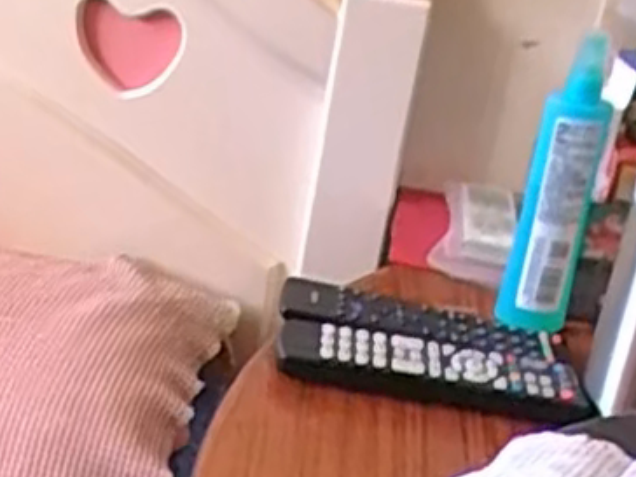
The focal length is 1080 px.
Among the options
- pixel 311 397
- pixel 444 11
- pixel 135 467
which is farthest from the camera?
pixel 444 11

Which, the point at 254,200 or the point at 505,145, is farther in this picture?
the point at 254,200

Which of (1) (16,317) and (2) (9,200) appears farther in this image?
(2) (9,200)

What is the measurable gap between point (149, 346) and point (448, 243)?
0.812ft

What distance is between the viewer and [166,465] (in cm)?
78.6

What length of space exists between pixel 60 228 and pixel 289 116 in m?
0.269

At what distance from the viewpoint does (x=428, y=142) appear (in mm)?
934

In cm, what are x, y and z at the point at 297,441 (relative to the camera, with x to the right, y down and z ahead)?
(-1.2, 11.6, 62.3)

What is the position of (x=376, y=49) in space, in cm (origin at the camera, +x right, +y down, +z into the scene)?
(4.5, -14.7, 84.3)

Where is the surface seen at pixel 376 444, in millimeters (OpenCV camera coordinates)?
(33, 119, 627)

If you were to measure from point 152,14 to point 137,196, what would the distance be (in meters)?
0.258

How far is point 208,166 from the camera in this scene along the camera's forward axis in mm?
1077

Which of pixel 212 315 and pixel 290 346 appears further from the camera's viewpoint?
pixel 212 315

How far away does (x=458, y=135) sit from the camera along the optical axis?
3.066 ft

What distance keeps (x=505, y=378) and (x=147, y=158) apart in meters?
0.502

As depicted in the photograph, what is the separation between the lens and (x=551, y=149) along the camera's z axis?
0.706 metres

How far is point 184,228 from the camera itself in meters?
1.128

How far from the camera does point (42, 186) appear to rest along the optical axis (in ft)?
3.446

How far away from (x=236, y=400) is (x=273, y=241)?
0.537 metres

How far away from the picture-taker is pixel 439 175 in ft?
3.111

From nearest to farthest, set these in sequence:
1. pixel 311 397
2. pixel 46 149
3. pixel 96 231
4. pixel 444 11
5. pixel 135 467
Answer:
pixel 311 397 → pixel 135 467 → pixel 444 11 → pixel 46 149 → pixel 96 231

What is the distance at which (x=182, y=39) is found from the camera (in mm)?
914

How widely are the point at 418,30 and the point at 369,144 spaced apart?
0.111 metres
